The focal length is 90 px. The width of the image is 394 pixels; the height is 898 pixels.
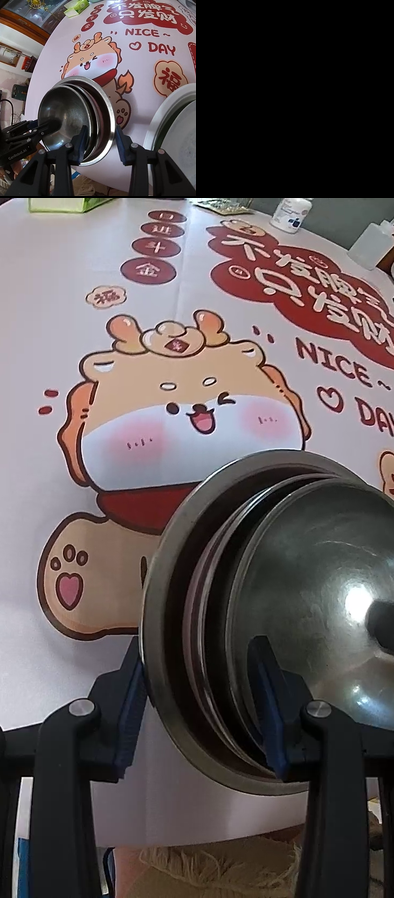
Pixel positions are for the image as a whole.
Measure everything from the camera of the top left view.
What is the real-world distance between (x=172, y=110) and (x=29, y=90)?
552 mm

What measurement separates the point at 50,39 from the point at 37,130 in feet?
1.675

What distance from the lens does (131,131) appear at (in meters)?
0.153

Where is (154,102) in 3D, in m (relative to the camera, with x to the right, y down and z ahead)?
(0.102, 0.006, 0.145)

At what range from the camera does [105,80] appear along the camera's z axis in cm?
19.6

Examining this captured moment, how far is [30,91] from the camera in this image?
0.366m

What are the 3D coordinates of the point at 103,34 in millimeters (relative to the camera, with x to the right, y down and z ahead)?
(13, -192, 230)

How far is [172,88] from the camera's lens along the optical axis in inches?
5.20

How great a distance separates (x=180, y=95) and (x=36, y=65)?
1.934 ft

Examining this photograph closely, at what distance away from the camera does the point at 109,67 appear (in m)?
0.197

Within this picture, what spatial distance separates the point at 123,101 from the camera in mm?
170

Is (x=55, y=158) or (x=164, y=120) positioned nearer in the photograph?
(x=55, y=158)

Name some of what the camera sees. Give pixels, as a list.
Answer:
- white plates (191,128)

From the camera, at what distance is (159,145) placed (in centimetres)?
10.9

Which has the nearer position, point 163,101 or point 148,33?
point 163,101

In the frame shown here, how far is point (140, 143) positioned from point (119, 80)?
13.0cm

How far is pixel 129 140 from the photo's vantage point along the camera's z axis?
83 mm

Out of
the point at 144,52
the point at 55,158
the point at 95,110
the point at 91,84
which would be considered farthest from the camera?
the point at 144,52
